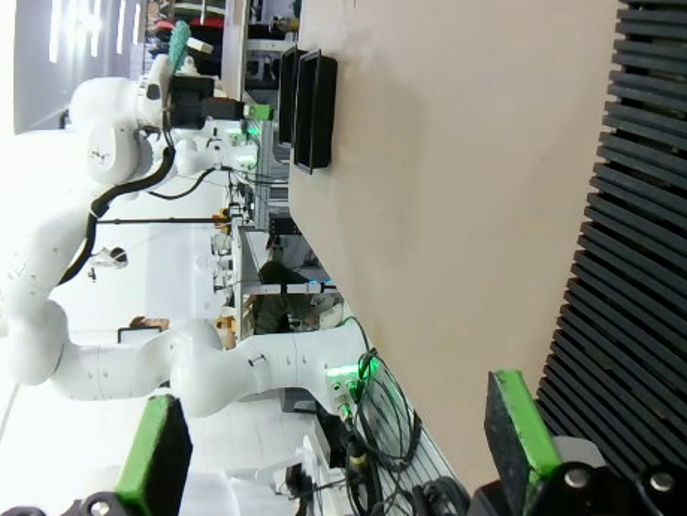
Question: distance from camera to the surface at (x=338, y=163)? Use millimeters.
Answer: Roughly 776 millimeters from the viewpoint.

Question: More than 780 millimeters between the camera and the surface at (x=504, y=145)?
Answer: no

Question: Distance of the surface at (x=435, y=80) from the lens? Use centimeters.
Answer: About 46.9 centimeters from the camera.

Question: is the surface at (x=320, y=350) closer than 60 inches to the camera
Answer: yes

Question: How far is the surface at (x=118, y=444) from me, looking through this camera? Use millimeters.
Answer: The depth is 3217 millimeters.

